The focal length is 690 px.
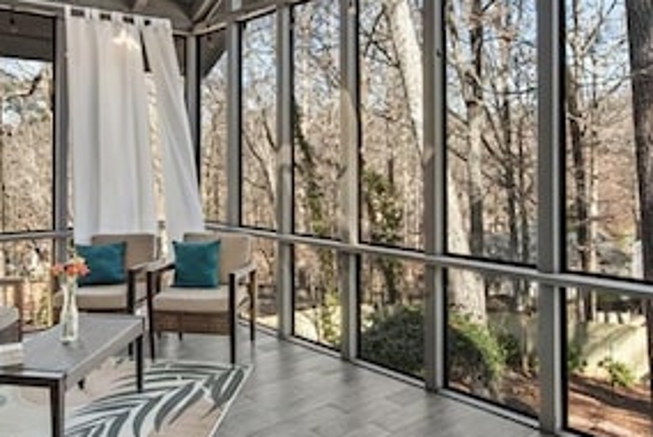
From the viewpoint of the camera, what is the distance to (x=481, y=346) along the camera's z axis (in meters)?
4.53

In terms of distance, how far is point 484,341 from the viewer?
14.8 ft

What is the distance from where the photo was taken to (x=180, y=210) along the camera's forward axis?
6348 mm

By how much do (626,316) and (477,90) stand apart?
1.54 meters

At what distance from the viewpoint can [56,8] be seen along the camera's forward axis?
574 cm

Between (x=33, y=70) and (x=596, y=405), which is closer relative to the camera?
(x=596, y=405)

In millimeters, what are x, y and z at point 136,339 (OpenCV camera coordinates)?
(-1213, 750, 4358)

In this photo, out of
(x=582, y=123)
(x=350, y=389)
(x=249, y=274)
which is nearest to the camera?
(x=582, y=123)

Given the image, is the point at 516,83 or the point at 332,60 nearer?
the point at 516,83

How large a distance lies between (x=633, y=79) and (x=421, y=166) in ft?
4.78

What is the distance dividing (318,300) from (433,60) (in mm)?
2208

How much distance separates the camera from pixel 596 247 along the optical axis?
12.7 feet

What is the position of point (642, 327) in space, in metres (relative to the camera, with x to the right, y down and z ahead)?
(1.58, 0.53, 3.75)

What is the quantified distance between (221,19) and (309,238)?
2.30 metres

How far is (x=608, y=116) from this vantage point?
3803 mm

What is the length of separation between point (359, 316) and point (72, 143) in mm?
2868

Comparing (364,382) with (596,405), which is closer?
(596,405)

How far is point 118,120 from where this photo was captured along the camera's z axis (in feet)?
19.5

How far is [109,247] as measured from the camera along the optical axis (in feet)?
17.8

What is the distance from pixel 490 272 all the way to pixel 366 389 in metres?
1.12

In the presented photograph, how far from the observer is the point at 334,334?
5570 millimetres

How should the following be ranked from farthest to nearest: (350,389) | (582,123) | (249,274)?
(249,274)
(350,389)
(582,123)

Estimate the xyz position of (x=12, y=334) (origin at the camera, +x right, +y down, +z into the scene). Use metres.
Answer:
(-2.13, 0.78, 4.56)
